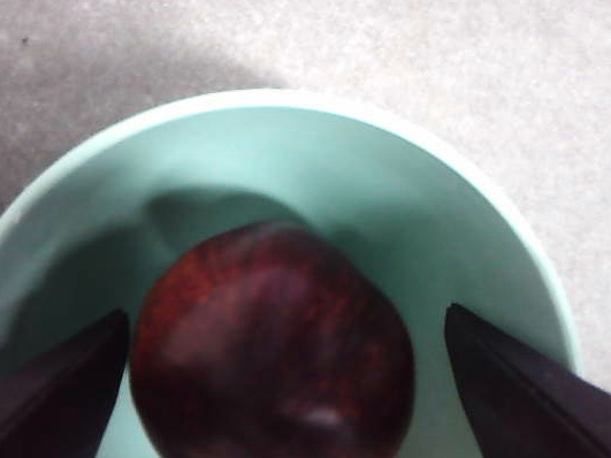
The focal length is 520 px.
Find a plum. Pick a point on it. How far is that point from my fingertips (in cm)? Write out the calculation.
Where the fingertips would meet: pixel (293, 322), depth ≈ 12.3 cm
Plum: pixel (272, 349), depth ≈ 9.5 cm
Forward = object depth - fingertip depth = 9.5 - 12.3 = -2.8 cm
Right of the fingertips ≈ -0.4 cm
Down from the fingertips ≈ -0.2 cm
Distance = √(forward² + right² + down²) = √((-2.8)² + (-0.4)² + (-0.2)²) = 2.8 cm
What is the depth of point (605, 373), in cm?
17.0
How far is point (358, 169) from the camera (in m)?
0.12
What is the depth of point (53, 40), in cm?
15.0
